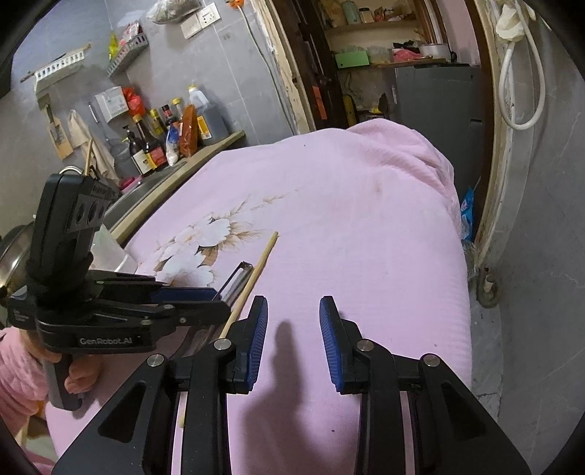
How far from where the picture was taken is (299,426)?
8.7 cm

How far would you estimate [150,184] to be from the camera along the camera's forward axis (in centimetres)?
74.0

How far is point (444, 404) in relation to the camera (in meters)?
0.043

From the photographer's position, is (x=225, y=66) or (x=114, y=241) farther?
(x=225, y=66)

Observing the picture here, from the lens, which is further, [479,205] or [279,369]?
[479,205]

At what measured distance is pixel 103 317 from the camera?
9.3 cm

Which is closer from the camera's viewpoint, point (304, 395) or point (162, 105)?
point (304, 395)

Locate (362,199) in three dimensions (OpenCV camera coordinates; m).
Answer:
(0.072, -0.045, 0.215)

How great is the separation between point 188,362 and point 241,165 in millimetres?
381

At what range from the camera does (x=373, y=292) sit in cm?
13.8

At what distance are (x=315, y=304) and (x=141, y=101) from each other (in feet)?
3.765

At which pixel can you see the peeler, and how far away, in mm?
[240,278], 190 mm

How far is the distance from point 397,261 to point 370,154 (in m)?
0.179

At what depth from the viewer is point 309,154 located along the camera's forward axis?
33.2 centimetres

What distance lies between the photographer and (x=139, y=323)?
0.102 meters

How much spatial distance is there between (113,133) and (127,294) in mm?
1021

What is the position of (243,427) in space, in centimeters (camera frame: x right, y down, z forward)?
(-2.7, 10.6, 9.5)

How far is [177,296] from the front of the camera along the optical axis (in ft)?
0.541
